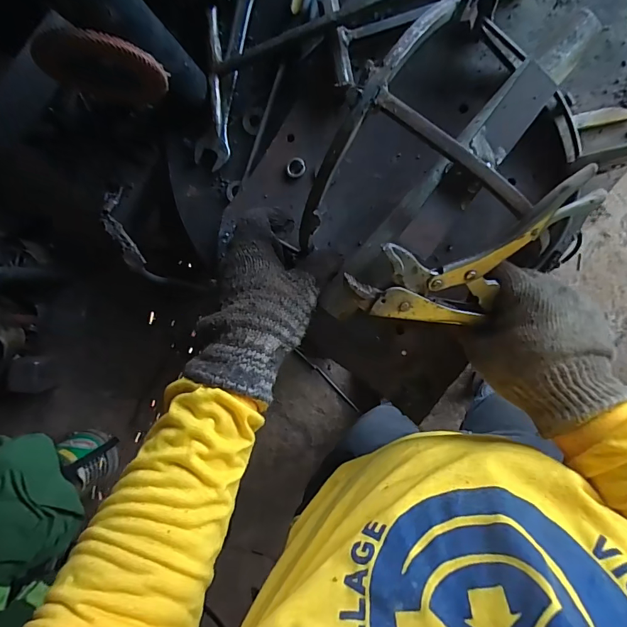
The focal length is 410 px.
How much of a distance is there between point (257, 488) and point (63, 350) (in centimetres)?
77.0

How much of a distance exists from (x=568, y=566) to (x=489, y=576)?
0.044m

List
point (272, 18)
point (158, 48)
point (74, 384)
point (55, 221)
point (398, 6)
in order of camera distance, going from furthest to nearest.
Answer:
point (74, 384) → point (55, 221) → point (272, 18) → point (398, 6) → point (158, 48)

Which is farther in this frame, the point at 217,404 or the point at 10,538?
the point at 10,538

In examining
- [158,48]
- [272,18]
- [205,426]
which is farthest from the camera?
[272,18]

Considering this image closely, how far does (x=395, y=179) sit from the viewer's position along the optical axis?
0.386 meters

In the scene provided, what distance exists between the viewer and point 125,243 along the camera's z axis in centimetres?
43.1

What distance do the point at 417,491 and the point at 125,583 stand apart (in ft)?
0.611

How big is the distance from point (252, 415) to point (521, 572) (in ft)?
0.609

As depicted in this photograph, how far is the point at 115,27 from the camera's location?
296 mm

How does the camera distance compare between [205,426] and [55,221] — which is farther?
[55,221]

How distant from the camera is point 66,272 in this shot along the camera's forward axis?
132.1 centimetres

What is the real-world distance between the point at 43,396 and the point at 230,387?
1363mm

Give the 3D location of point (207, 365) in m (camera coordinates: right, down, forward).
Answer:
(-0.076, 0.037, 0.297)

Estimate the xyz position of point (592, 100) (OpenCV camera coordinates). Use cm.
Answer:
(23.7, -18.1, 34.9)

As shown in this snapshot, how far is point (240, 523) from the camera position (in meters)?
1.239

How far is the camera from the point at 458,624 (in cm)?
19.6

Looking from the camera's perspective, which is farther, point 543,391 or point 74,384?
point 74,384

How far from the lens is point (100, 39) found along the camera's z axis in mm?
292

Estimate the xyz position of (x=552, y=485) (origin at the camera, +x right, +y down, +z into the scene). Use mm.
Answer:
(150, 108, 258)

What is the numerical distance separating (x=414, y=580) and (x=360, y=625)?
1.37 inches

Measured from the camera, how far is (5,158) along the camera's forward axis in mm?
1142

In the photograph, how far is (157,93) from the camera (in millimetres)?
358
